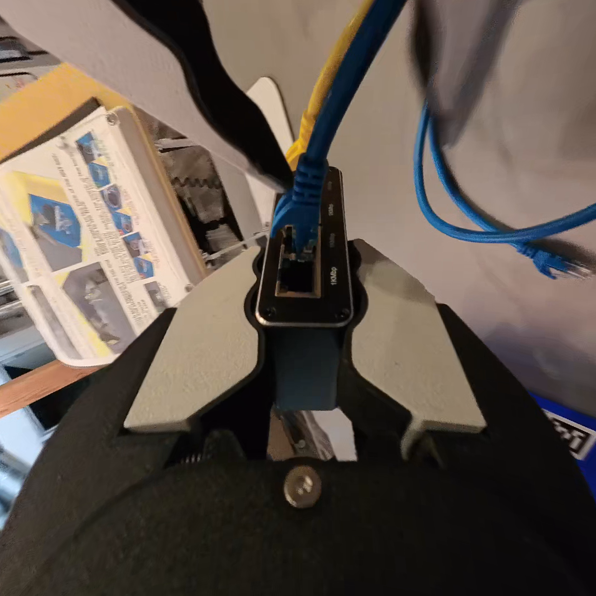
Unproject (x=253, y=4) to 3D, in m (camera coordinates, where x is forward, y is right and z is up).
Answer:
(0.311, -0.048, 0.321)

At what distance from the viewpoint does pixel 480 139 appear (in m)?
0.194

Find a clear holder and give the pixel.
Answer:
(88, 234)

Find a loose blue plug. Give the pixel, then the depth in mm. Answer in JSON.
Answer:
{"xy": [548, 262], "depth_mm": 190}

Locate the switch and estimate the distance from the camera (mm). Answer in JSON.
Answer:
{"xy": [304, 286], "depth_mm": 94}

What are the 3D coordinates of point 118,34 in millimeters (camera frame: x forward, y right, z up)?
(47, -29, 42)

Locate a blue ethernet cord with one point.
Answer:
[340,94]

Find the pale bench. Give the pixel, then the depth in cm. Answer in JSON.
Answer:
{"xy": [535, 322], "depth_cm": 22.4}

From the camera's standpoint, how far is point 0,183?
1.246 feet

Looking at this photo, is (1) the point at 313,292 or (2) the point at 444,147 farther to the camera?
(2) the point at 444,147

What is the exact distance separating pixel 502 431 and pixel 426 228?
0.233 metres

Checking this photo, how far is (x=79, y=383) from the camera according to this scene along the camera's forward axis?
4030 millimetres

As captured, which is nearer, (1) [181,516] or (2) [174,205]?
(1) [181,516]

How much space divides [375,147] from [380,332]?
0.241 meters

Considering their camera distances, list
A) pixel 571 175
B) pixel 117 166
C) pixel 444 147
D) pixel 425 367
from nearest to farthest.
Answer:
pixel 425 367 → pixel 571 175 → pixel 444 147 → pixel 117 166

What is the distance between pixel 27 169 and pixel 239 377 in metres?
0.458

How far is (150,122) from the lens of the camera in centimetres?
352.5

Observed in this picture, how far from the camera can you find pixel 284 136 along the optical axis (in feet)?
1.203

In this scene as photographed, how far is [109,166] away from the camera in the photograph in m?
0.336

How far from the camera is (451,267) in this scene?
0.262 metres

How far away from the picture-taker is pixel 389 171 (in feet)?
0.879

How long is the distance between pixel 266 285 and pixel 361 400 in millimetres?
40
